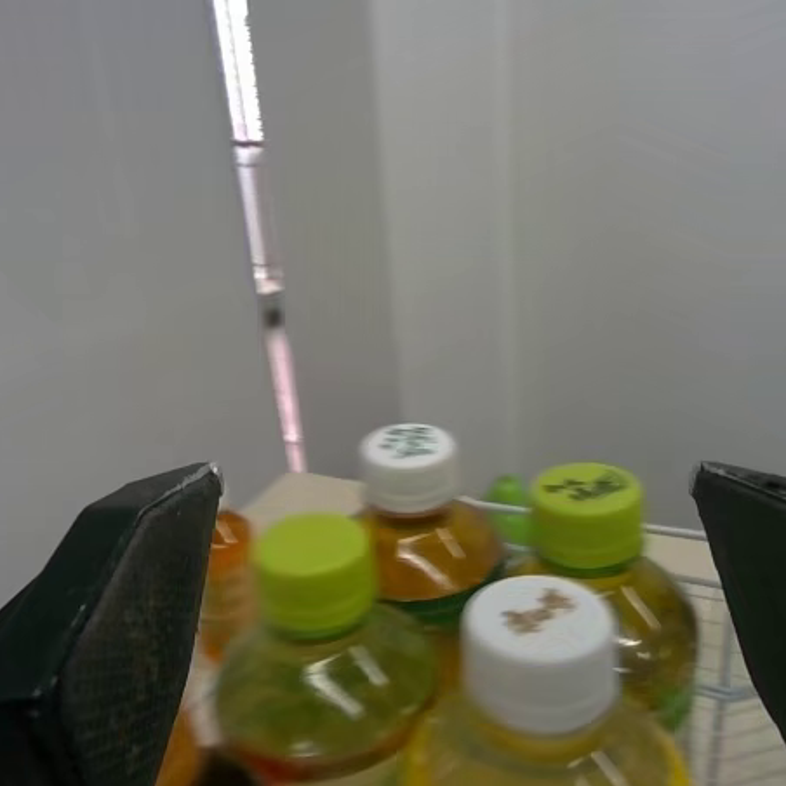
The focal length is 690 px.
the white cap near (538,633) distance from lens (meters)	0.138
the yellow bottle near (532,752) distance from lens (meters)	0.137
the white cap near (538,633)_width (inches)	1.2
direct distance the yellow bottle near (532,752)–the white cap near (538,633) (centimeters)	2.4
